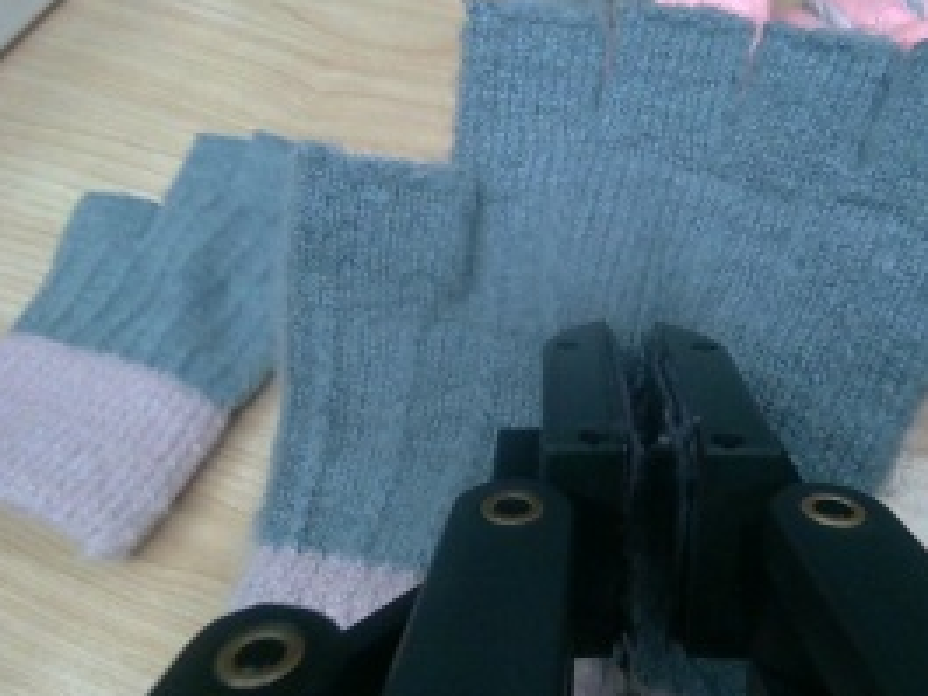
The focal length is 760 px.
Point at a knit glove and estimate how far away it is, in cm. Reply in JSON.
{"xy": [71, 435], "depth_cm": 21.5}
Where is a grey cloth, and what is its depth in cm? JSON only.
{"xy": [768, 194], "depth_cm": 10.8}
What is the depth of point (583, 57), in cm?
11.4
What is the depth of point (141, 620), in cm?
20.8
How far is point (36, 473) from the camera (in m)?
0.206
